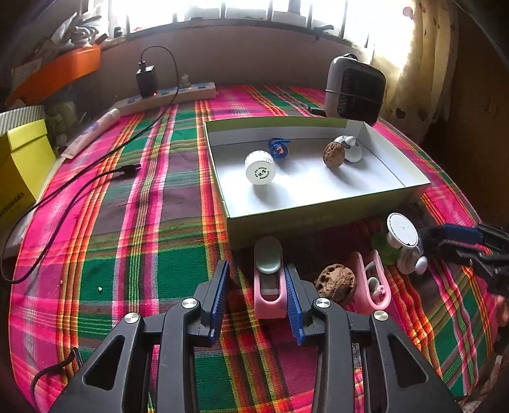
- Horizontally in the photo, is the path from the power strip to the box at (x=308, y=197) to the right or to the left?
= right
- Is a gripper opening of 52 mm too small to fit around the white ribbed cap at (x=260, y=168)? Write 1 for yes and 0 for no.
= 0
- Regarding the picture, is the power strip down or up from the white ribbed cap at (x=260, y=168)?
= up
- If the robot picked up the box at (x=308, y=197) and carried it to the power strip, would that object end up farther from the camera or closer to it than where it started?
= farther
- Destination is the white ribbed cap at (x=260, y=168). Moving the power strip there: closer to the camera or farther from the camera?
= closer
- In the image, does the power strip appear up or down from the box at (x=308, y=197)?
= up
